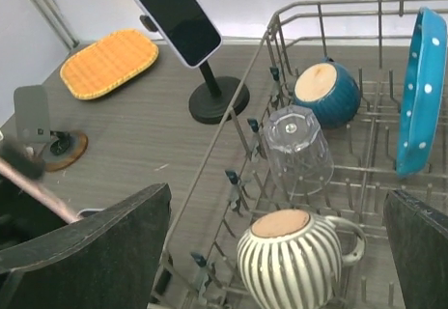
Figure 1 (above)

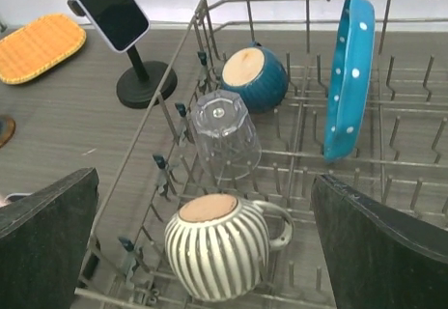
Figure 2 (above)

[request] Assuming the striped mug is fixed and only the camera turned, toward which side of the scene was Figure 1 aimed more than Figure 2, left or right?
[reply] left
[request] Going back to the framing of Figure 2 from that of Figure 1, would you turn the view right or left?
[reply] right
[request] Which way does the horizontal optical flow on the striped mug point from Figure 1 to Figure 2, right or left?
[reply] left
